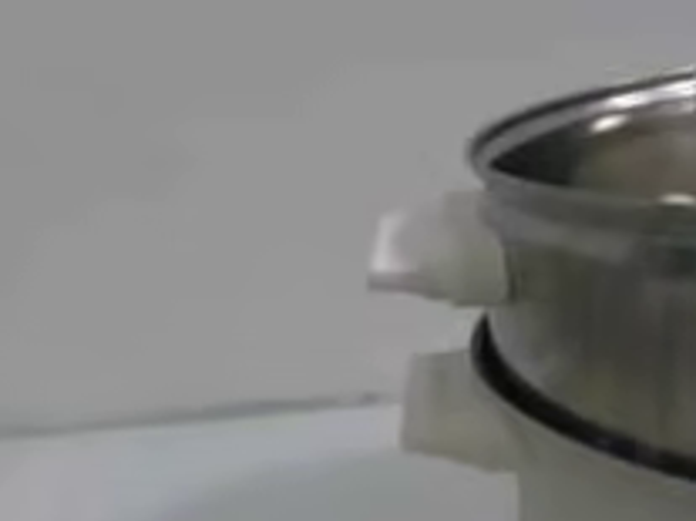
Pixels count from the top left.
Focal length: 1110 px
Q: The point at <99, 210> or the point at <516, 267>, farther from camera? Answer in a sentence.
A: The point at <99, 210> is the more distant one.
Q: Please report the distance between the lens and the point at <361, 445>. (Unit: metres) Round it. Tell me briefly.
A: Looks like 0.69 meters.
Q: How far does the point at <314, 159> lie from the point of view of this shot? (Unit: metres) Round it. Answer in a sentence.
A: Its depth is about 0.72 meters.
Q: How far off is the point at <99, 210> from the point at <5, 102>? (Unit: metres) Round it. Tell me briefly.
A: approx 0.09 meters
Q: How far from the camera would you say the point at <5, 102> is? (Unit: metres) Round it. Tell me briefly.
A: Roughly 0.71 meters.
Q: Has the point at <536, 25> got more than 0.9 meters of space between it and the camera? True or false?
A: False
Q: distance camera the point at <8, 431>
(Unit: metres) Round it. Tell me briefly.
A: Estimated at 0.76 meters.
